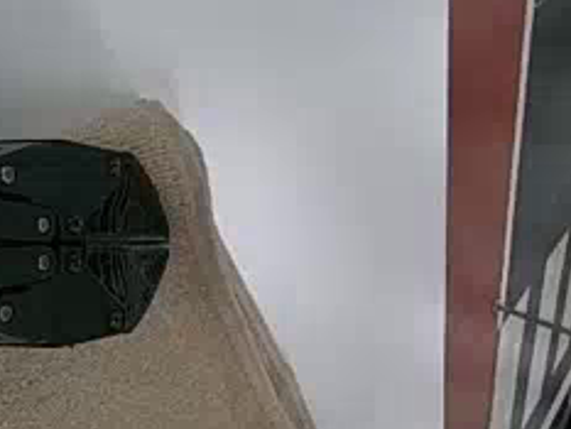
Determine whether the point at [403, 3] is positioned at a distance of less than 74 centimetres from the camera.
yep
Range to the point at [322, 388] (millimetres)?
388 millimetres
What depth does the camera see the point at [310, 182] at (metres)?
0.318 metres
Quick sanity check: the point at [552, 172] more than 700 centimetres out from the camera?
nope
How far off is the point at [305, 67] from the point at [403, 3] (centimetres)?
9.7 centimetres
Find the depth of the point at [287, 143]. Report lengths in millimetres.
298 millimetres
